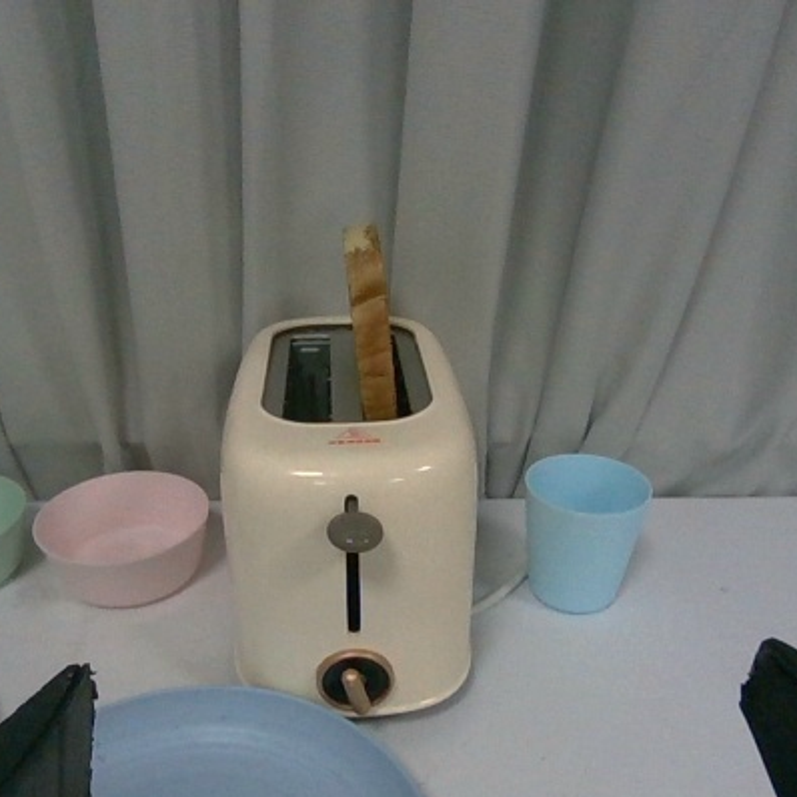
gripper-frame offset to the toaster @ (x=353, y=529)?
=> Right by 0.4 cm; down by 12.2 cm; forward by 22.1 cm
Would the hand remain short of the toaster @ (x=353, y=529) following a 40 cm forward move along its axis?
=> No
